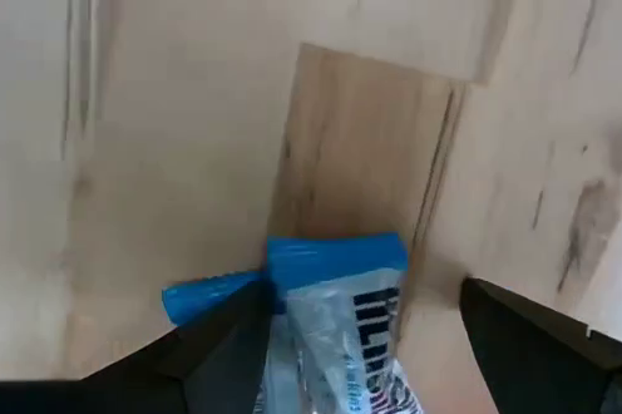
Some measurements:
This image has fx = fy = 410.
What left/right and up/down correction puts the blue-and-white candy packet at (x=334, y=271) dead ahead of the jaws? Left by 1.1 centimetres; up by 1.4 centimetres.
